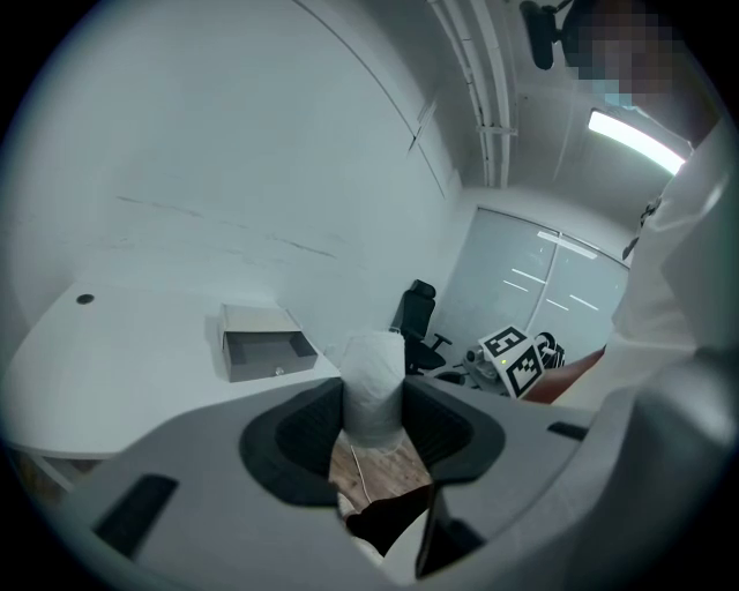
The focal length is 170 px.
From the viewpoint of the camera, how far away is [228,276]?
0.53 metres

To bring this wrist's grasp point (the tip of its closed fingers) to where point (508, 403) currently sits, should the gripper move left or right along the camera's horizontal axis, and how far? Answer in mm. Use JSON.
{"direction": "right", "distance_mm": 50}

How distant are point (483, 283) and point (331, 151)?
190.8cm

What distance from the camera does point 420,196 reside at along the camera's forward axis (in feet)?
4.22

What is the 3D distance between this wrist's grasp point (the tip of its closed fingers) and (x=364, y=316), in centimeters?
129.9

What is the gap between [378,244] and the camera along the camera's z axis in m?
1.15

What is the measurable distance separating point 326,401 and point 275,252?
2.367ft

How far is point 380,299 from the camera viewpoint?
1487mm

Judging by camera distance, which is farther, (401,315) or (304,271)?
(401,315)

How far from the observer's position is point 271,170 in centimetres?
49.5

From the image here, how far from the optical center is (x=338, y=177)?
2.341 ft

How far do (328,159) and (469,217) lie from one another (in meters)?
1.89

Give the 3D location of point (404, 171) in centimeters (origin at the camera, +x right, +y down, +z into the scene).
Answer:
(22.3, -85.1, 102.6)

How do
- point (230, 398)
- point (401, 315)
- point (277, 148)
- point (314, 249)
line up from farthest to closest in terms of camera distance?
point (401, 315)
point (314, 249)
point (277, 148)
point (230, 398)

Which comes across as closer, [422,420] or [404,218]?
[422,420]

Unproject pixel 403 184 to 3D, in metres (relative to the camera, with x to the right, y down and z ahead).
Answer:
(0.217, -0.773, 1.067)

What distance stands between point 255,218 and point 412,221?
1.16 meters

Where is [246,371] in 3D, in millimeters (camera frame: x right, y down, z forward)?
(-259, 156, 296)

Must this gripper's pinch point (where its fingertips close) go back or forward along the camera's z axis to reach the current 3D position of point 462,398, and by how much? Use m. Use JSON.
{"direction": "back", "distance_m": 0.044}

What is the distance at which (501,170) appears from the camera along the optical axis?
135.2 cm

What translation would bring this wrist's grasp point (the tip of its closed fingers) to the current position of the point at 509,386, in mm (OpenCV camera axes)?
(163, 59, 57)

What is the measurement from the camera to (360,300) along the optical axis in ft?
4.14

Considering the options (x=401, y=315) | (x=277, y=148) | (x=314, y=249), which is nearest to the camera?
(x=277, y=148)

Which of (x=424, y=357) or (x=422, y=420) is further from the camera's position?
(x=424, y=357)

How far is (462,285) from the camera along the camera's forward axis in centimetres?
190.9

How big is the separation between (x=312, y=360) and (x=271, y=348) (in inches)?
5.19

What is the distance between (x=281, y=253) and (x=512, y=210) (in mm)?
2362
